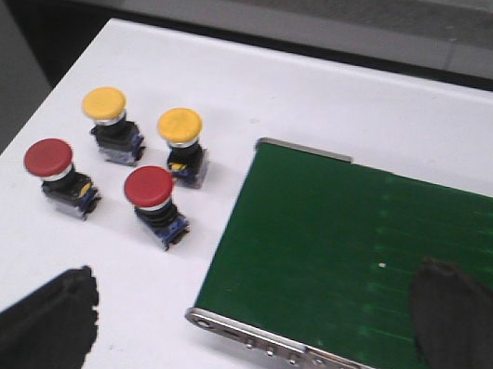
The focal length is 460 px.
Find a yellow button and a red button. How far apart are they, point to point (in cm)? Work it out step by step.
Yellow button: at (105, 103), depth ≈ 39.8 cm
Red button: at (49, 155), depth ≈ 36.8 cm
Offset in the image plane ≈ 5.9 cm
Depth offset = 39.8 − 36.8 = 3.0 cm
Distance = √(offset in the image plane² + depth offset²) = √(5.9² + 3.0²) = 6.6 cm
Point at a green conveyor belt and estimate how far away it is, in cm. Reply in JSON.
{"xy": [326, 241], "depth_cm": 32.6}
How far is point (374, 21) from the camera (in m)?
0.477
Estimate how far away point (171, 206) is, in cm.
37.3
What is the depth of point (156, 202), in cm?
34.4
